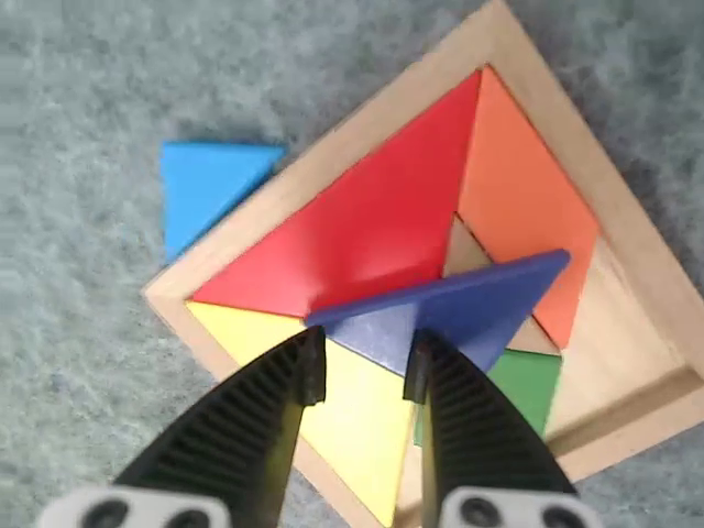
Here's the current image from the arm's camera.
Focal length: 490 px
How far are the tray near [563, 143] and the light blue triangle near [205, 187] from each other?
a. 5.5 centimetres
b. 9.3 centimetres
b
What's the 3D distance pixel [220, 41] to pixel [298, 250]?
a. 3.5 centimetres
b. 5.8 centimetres
c. 9.7 centimetres
b
Quick one: depth of the light blue triangle near [205, 187]?
a. 13.4 centimetres
b. 24.9 centimetres
c. 7.3 centimetres
a
Pixel [321, 253] to pixel [669, 182], how far?
a. 9.0 centimetres
b. 13.4 centimetres
a
Please report the distance between the lens and pixel [617, 119].
a. 7.3 centimetres
b. 12.2 centimetres
b
